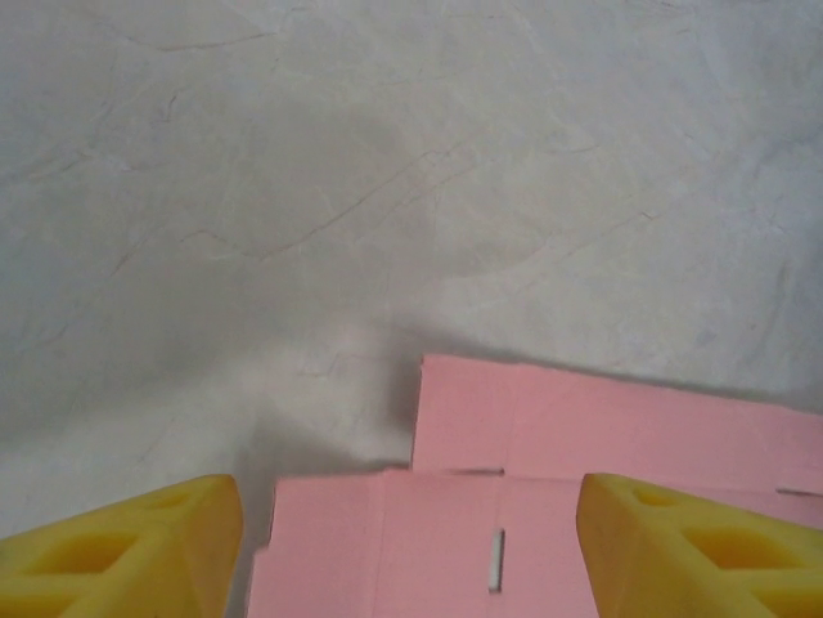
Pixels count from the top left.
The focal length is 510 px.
Would the pink box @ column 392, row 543 remain out ahead of the end effector after it moves 0.99 inches forward? Write 1 for yes and 0 for no.
=> 1
To point my fingers straight at the pink box, up or down in my image?
=> Down, in the image.
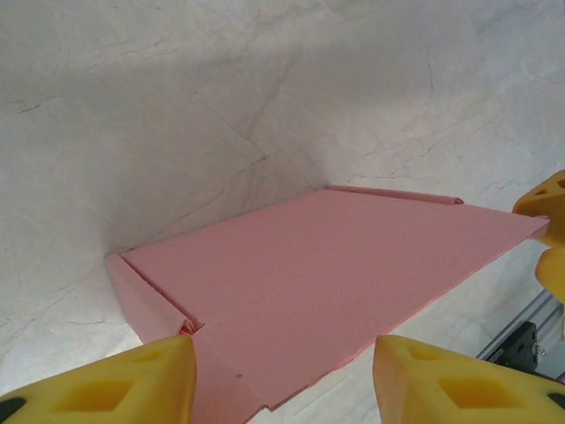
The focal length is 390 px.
Would the pink sheet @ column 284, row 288 remain out ahead of the end effector after it moves 4 inches forward? Write 1 for yes and 0 for no.
=> 0
